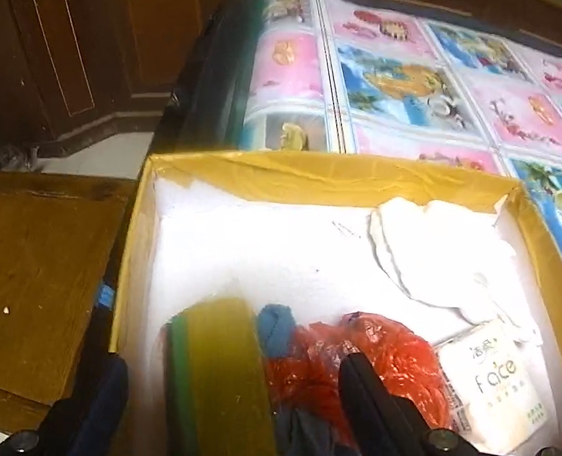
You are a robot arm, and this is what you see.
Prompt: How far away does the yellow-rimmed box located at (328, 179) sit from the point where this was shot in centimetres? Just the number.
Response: 22.0

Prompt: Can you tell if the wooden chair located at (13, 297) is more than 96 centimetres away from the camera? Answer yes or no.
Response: no

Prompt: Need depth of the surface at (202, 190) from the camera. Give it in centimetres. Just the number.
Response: 21.3

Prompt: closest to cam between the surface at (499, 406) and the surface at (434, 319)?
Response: surface at (499, 406)

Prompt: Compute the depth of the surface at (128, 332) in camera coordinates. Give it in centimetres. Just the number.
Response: 14.7

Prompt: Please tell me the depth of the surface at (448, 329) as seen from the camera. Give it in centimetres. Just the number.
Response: 20.0

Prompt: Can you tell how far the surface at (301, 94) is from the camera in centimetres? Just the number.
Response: 32.2

